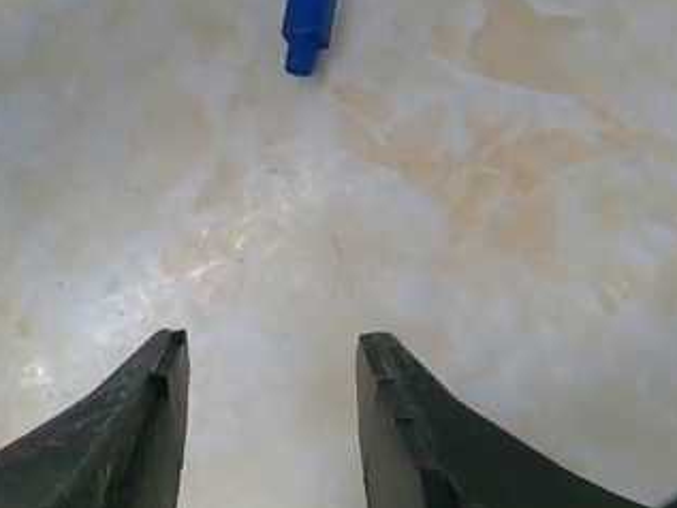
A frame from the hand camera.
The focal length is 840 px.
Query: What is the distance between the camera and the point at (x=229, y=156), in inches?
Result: 10.1
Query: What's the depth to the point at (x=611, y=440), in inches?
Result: 8.5
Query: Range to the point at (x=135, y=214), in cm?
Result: 25.9
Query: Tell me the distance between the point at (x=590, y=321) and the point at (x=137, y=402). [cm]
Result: 14.8
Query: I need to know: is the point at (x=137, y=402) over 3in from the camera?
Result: Yes.
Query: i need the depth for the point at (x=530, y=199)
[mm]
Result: 235
